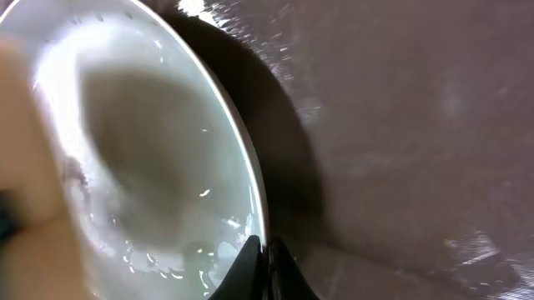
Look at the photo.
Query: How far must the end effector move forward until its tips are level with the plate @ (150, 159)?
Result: Around 4.3 cm to go.
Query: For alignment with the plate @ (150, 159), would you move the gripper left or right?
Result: Left, no doubt.
